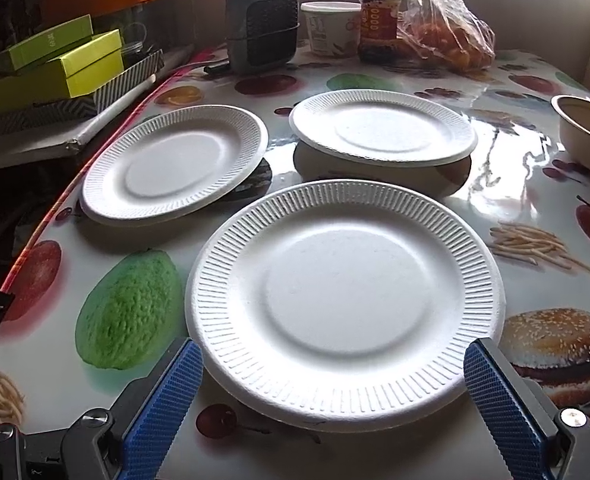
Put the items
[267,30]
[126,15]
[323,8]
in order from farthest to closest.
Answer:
1. [126,15]
2. [323,8]
3. [267,30]

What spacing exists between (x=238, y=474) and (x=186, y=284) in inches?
4.61

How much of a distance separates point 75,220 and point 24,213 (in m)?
0.593

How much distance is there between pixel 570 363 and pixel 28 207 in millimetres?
950

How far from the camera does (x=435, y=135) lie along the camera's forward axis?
32.0 cm

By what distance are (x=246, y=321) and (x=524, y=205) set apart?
0.737 ft

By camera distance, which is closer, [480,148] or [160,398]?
[160,398]

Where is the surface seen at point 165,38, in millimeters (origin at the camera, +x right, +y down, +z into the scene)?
(-305, -453, 705)

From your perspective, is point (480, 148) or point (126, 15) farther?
point (126, 15)

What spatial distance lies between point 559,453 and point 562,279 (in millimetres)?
179

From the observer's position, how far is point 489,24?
2.085ft

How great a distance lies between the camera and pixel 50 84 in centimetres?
43.6

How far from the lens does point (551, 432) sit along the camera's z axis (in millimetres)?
57

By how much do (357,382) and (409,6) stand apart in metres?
0.599

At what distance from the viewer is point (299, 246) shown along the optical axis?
228mm

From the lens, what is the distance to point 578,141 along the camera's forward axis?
258mm

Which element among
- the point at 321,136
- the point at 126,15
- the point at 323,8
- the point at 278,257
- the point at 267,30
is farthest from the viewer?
the point at 126,15

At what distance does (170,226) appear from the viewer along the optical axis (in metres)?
0.255

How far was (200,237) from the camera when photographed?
245 millimetres

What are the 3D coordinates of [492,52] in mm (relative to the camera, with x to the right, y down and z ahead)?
(337, -332, 508)

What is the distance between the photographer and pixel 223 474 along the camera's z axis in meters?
0.133

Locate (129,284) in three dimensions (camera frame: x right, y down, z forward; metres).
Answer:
(-0.107, 0.028, 0.218)

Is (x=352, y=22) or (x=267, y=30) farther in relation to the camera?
(x=352, y=22)
